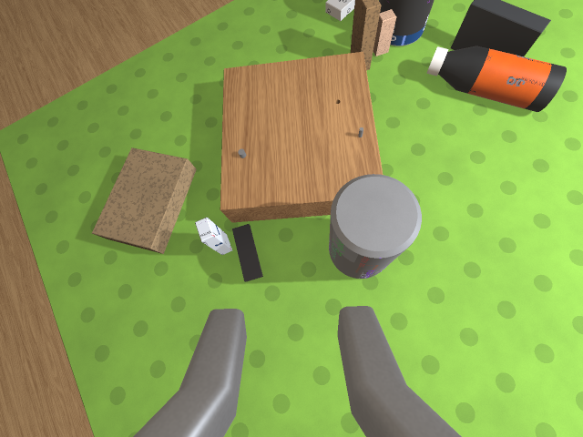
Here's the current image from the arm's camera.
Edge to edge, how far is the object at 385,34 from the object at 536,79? ~5.8 cm
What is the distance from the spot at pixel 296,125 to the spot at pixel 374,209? ~16.6 cm
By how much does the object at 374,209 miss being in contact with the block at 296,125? ~0.9 cm
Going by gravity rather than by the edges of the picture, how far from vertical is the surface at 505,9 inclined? ~90 deg
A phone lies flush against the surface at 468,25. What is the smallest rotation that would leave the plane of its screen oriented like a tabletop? ~90 deg
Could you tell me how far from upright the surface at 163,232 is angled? ~1 deg
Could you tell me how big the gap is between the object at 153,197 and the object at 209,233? ~5.6 cm
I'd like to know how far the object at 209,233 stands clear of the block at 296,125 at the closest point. ~1.5 cm
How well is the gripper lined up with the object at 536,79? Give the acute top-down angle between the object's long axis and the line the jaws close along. ~26 deg
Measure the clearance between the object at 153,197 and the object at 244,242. ~7.2 cm
